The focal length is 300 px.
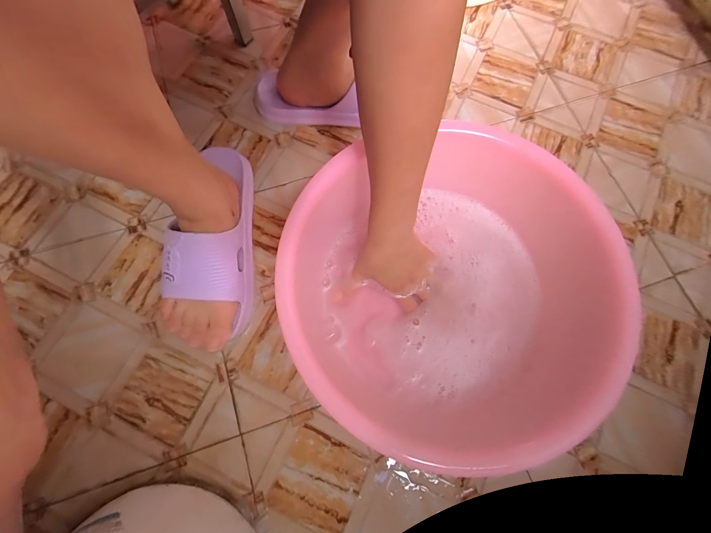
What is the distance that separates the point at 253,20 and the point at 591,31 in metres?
0.562

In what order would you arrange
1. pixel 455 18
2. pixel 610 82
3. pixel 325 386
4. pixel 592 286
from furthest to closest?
pixel 610 82
pixel 592 286
pixel 325 386
pixel 455 18

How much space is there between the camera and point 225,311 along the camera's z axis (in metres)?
0.355

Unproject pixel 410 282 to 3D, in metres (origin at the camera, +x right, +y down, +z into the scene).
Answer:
(0.068, 0.019, 0.372)

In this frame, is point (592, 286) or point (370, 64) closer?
point (370, 64)

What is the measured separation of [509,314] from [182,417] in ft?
1.334

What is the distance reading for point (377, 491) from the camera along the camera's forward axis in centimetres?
33.5

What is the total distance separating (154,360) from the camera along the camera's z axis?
365 mm

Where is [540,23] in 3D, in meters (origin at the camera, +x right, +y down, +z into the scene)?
(0.314, -0.412, 0.510)

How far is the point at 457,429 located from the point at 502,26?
63.5 cm

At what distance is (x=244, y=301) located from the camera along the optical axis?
36.5 cm

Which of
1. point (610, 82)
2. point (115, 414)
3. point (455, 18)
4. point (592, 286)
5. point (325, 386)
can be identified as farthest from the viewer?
point (610, 82)

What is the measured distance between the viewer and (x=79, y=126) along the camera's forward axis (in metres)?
0.163

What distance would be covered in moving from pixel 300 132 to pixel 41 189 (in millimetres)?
374

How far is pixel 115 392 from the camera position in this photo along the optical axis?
13.95 inches

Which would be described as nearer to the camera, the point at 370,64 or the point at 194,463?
the point at 370,64

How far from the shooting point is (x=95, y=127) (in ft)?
0.562

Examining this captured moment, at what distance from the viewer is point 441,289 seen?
1.234 ft

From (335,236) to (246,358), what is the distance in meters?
0.188

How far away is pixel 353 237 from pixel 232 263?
0.151 meters

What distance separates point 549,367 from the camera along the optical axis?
12.87 inches

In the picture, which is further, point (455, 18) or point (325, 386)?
point (325, 386)

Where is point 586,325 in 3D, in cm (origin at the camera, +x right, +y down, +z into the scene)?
(24.9, 6.3, 32.5)
